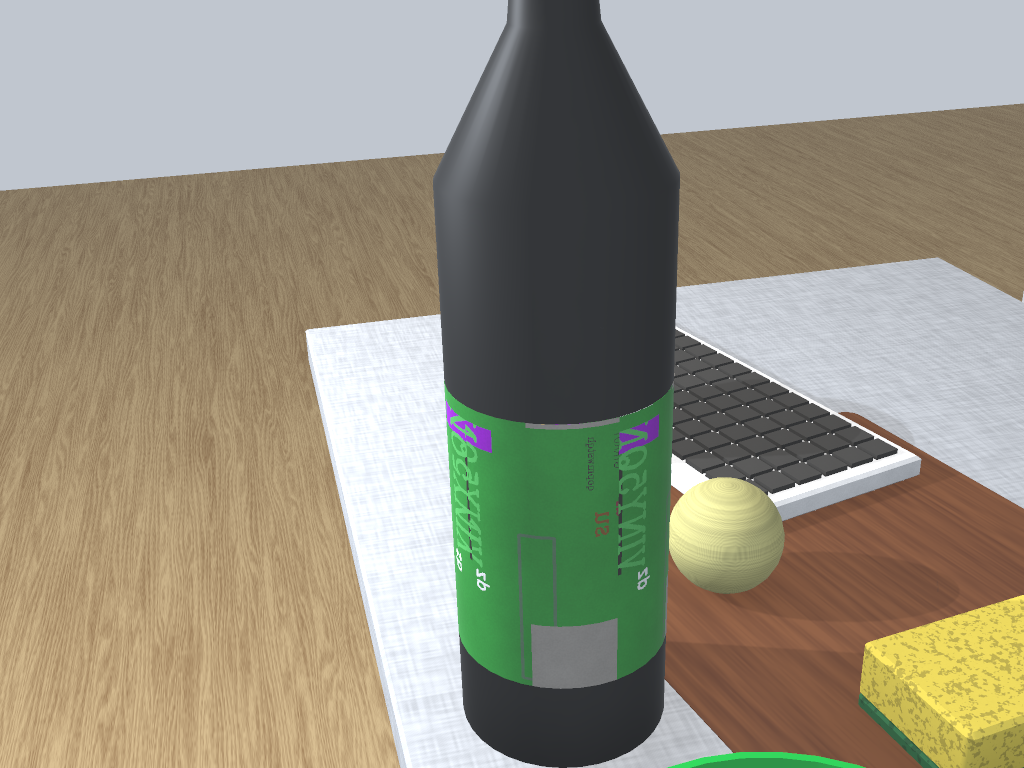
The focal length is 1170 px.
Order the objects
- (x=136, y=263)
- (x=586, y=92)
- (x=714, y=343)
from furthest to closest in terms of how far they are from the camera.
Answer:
1. (x=136, y=263)
2. (x=714, y=343)
3. (x=586, y=92)

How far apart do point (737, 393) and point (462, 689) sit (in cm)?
32.3

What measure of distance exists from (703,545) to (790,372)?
0.30 m

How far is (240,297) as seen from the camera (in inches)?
132.89

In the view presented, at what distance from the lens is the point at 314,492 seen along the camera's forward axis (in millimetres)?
2321

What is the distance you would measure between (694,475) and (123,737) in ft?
4.28

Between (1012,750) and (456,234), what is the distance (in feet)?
0.95

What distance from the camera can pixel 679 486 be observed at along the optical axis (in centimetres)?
66.8

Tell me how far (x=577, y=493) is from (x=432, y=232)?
3.54 meters

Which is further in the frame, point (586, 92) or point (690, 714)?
point (690, 714)

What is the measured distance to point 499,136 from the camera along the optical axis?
38.4 centimetres

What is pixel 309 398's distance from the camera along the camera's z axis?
2.73 metres

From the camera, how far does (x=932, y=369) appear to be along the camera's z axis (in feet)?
2.69

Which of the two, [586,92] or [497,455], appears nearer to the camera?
[586,92]

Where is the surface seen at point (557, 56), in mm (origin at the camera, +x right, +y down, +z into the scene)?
(15, -106, 380)

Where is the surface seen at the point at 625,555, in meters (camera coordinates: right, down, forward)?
(0.043, 0.064, 0.438)

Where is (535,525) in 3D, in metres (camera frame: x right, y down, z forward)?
(0.009, 0.052, 0.427)

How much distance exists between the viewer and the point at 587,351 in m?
0.40

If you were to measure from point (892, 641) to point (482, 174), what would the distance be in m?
0.26

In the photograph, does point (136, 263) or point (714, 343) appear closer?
point (714, 343)

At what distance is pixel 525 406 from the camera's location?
408 millimetres

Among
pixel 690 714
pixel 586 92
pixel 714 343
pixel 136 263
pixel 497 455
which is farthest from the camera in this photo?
pixel 136 263

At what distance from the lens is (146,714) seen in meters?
1.73
